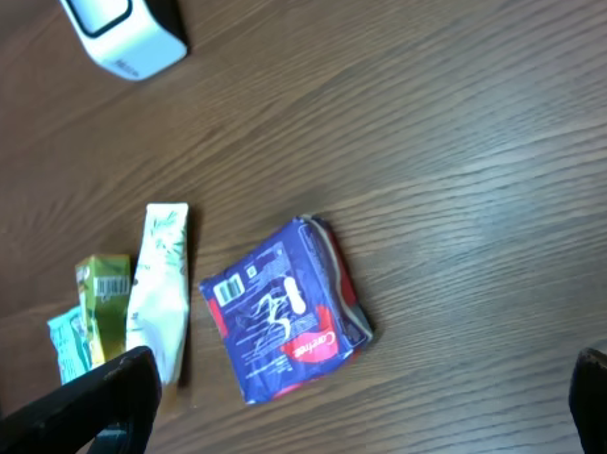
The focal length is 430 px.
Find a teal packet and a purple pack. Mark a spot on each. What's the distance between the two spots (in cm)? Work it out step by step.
Teal packet: pixel (66, 324), depth ≈ 49.2 cm
Purple pack: pixel (279, 298), depth ≈ 35.0 cm
Difference in the image plane ≈ 28.3 cm
Depth difference = 49.2 - 35.0 = 14.2 cm
Distance = sqrt(difference in the image plane^2 + depth difference^2) = sqrt(28.3^2 + 14.2^2) = 31.7 cm
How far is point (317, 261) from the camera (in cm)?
34.9
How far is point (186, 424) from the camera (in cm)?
46.3
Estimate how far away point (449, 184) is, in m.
0.367
